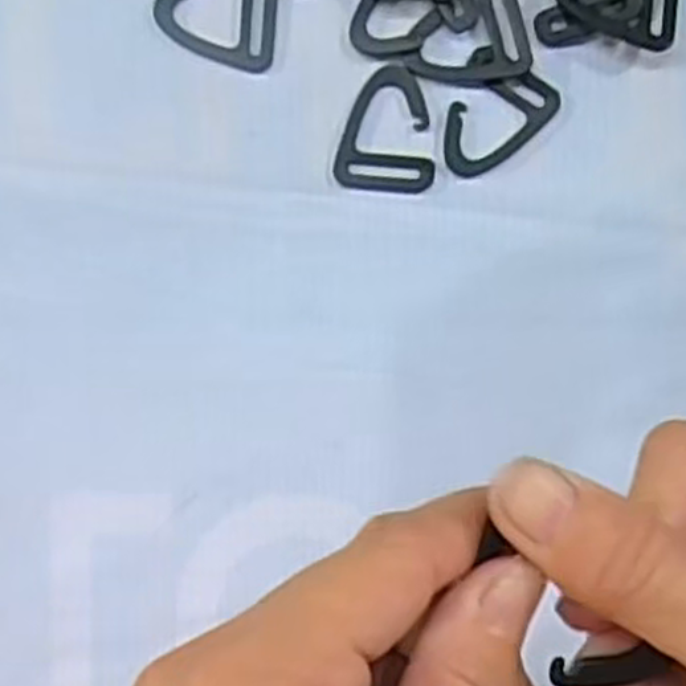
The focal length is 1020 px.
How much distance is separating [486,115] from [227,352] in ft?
0.422

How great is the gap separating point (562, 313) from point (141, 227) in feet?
0.526

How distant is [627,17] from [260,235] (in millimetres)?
151

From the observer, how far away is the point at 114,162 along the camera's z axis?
0.384 metres

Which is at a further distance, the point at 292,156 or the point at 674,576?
the point at 292,156

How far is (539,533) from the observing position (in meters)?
0.180

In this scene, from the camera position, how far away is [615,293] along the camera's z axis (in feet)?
1.269

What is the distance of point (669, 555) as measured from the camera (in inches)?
6.91

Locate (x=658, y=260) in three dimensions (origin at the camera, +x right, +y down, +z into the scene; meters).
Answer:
(0.117, -0.030, 0.388)

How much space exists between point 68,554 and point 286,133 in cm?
18.0

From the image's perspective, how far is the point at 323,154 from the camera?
0.383 metres

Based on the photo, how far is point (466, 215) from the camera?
1.265 feet

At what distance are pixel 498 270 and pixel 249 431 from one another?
0.110 metres

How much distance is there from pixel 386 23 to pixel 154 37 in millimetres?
84

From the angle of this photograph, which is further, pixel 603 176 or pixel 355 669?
pixel 603 176

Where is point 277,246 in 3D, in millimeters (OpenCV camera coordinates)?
(-25, -36, 385)

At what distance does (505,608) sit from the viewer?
7.18 inches

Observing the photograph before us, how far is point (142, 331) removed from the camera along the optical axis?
38.8 cm

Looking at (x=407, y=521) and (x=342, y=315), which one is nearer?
(x=407, y=521)

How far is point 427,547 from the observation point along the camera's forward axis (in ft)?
0.596

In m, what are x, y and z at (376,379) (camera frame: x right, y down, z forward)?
(0.013, 0.014, 0.384)
